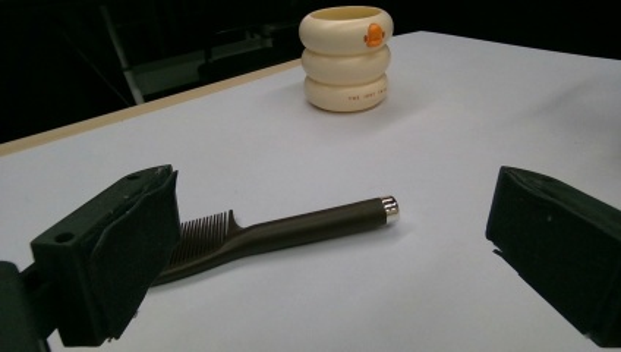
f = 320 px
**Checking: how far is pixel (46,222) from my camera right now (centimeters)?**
Approximately 23.8 cm.

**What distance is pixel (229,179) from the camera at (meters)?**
Estimated at 0.272 m.

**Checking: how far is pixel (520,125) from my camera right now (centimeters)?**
Pixel (520,125) sits about 32.1 cm away.

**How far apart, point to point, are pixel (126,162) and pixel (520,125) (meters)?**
Looks like 0.393 m.

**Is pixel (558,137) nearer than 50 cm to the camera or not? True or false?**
True

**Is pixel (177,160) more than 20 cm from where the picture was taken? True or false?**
True

